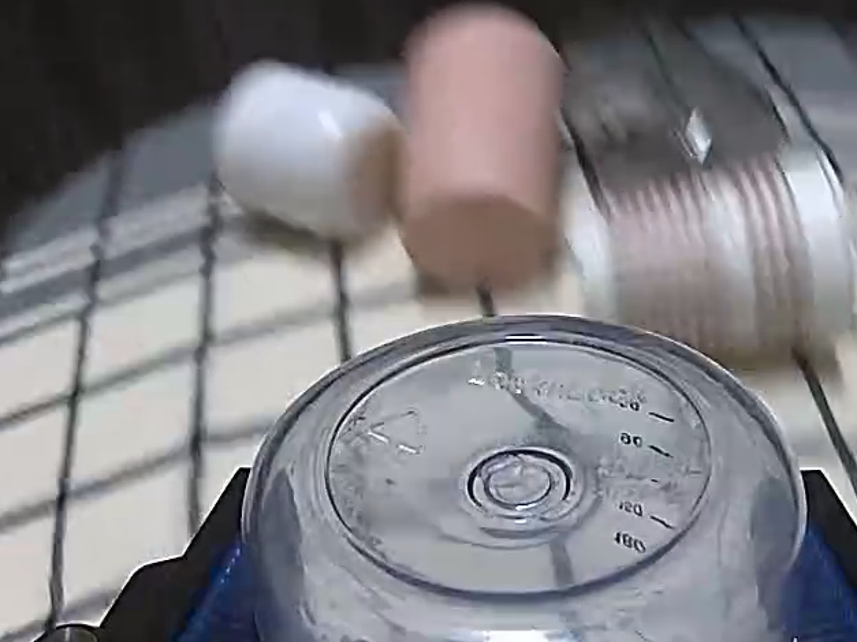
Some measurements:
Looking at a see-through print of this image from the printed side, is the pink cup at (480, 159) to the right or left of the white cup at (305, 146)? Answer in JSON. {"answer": "right"}
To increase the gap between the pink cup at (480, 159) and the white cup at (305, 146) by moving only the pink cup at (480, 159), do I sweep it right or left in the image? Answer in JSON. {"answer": "right"}
